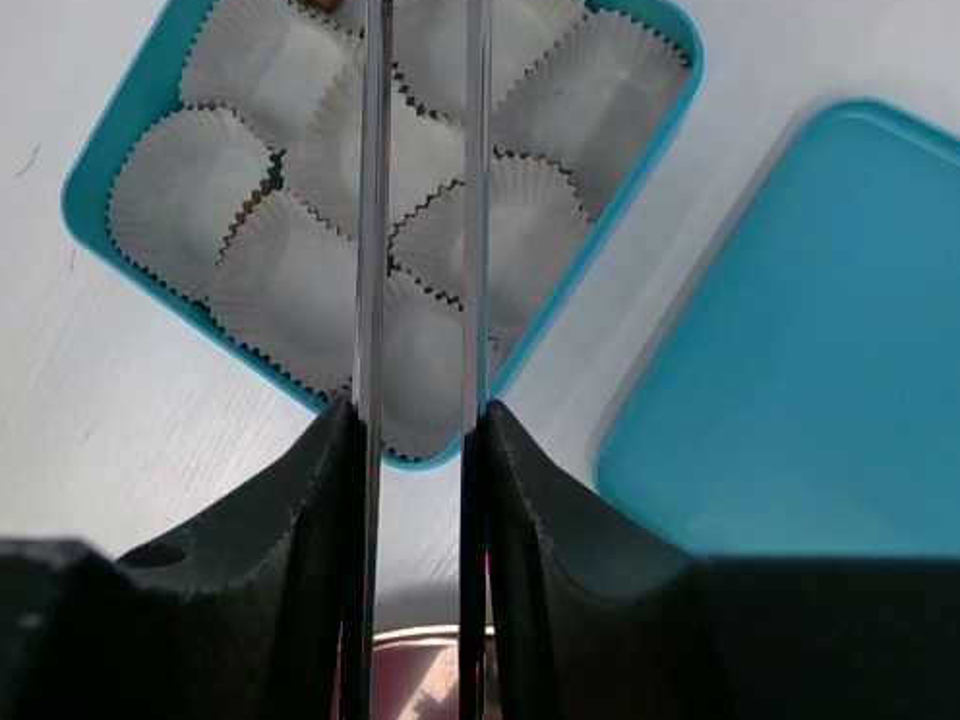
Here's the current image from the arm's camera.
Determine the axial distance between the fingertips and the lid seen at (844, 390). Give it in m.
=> 0.083 m
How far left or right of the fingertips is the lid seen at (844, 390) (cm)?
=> 15.8 cm right
